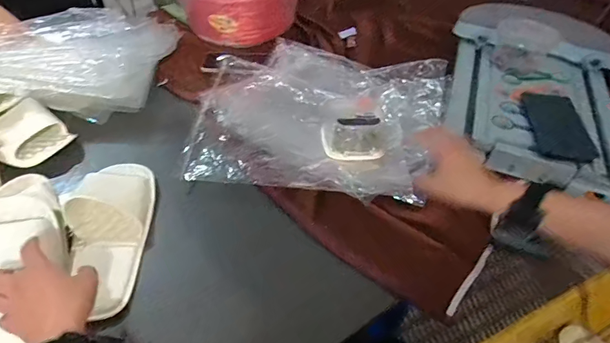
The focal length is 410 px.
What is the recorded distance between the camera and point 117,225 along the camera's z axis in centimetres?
59.0

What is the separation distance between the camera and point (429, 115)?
0.802 m

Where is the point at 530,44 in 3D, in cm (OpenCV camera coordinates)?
(52.5, -29.6, 95.4)

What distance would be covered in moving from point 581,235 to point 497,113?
1.282 feet

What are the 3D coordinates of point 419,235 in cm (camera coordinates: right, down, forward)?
(17.7, 9.9, 63.1)

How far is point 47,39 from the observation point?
755mm

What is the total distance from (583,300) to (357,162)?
873mm

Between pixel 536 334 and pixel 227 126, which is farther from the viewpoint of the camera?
pixel 536 334

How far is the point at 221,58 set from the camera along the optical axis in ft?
2.693

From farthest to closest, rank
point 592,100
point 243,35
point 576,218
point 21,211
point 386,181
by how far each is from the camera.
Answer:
point 243,35 > point 592,100 > point 386,181 > point 21,211 > point 576,218

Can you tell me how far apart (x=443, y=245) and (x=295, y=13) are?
2.603 feet

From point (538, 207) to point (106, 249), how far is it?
0.553 metres

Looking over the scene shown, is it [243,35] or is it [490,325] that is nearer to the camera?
[243,35]

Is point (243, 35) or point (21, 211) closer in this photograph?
point (21, 211)

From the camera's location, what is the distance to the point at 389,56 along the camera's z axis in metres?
1.119

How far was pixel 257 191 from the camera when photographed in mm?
653

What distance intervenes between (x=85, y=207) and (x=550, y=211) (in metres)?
0.610

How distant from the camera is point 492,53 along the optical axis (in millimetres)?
941

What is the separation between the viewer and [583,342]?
1258mm

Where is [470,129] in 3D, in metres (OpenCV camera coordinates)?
(0.296, -0.075, 0.733)

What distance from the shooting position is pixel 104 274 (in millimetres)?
537

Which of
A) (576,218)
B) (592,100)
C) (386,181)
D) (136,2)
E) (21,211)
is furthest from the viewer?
(136,2)

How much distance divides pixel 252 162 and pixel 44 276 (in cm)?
34.5
